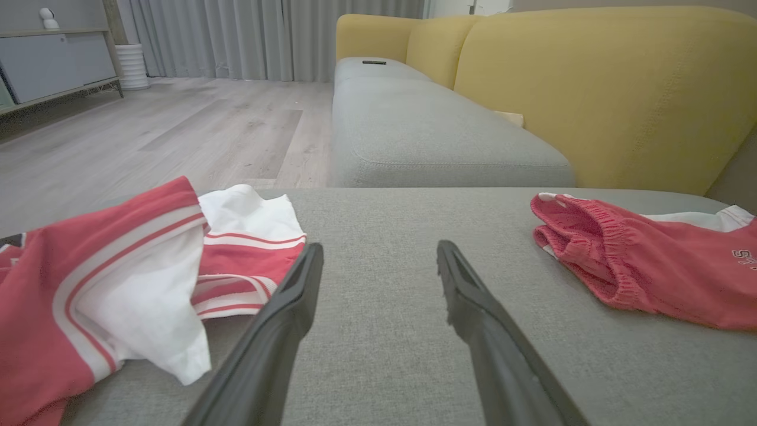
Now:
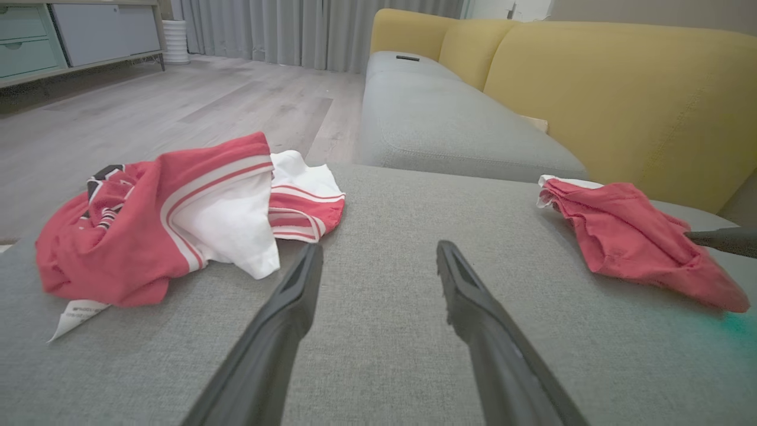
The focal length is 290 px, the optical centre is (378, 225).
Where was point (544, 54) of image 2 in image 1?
[512, 47]
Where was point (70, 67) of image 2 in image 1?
[17, 104]
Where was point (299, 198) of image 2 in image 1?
[247, 248]
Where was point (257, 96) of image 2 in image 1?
[223, 115]
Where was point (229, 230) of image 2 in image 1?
[142, 321]
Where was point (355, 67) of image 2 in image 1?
[323, 76]
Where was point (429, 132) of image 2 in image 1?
[402, 141]
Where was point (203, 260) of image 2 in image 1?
[116, 360]
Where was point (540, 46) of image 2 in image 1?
[507, 39]
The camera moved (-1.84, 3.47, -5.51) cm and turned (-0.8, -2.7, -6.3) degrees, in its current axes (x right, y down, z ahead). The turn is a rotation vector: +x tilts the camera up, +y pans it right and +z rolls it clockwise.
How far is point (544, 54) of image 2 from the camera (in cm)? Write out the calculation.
In image 1: (512, 47)
Lens distortion: small
With the camera's turn undone = (512, 47) rotated by (0.8, 2.7, 6.3) degrees = (550, 54)
Shift in x = 550 - 544 = 6 px, too small to triangulate
Depth ≈ 105.1 cm
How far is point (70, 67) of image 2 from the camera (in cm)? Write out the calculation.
In image 1: (17, 104)
Lens distortion: too large to triangulate
Depth ≈ 158.3 cm
